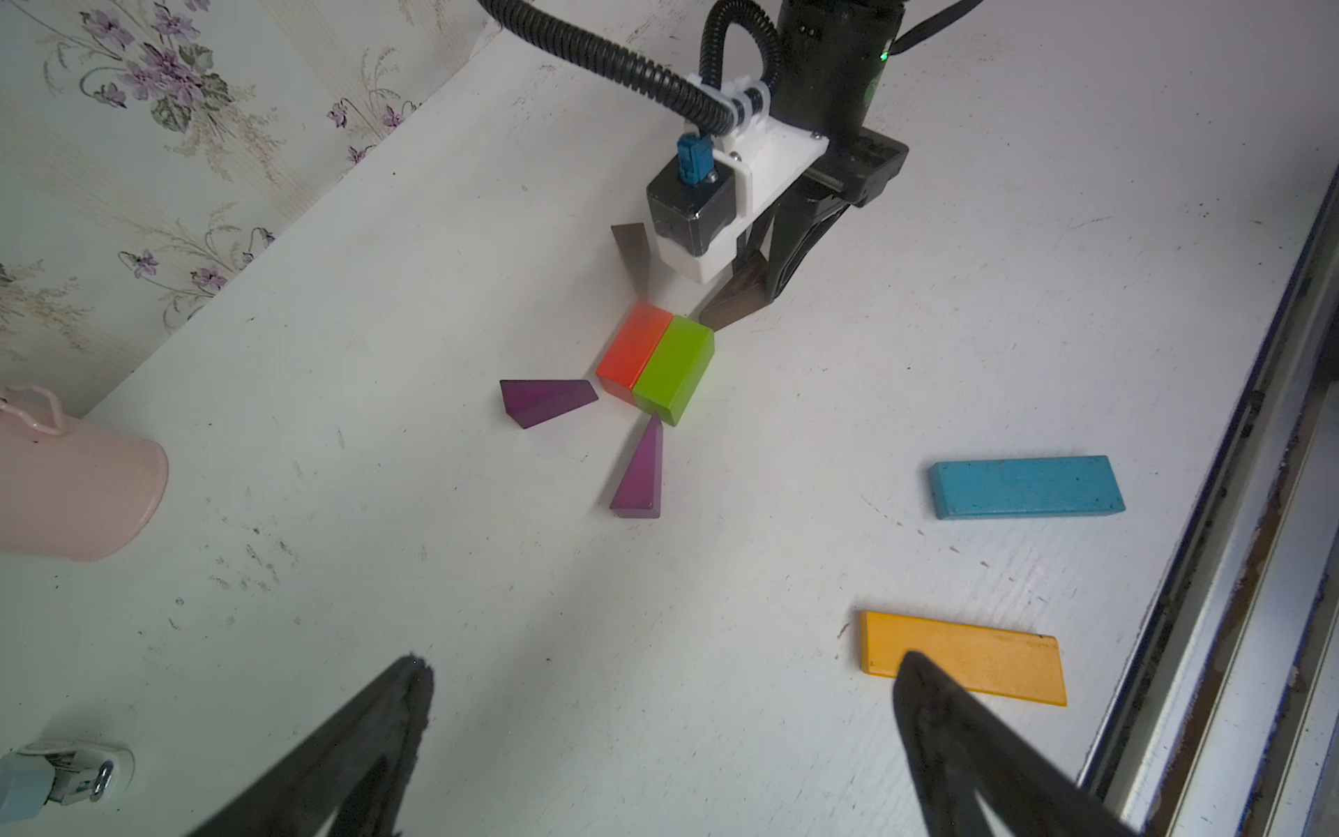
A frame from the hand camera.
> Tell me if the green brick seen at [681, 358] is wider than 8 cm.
no
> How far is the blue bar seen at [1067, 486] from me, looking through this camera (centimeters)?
26 cm
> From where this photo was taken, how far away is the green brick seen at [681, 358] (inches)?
12 in
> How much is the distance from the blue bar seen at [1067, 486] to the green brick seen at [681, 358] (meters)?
0.23 m
